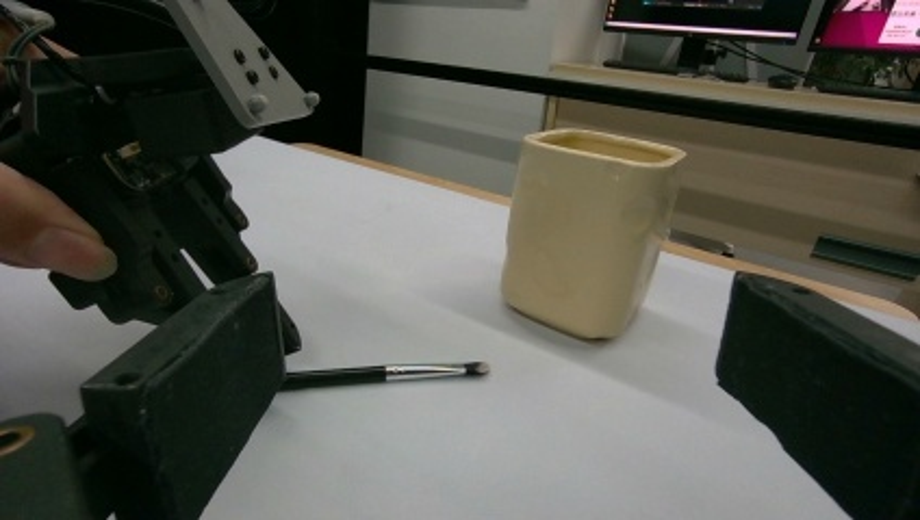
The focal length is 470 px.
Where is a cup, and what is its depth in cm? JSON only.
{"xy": [595, 183], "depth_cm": 23.8}
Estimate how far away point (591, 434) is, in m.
0.211
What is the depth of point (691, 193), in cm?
135.3
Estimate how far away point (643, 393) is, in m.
0.241
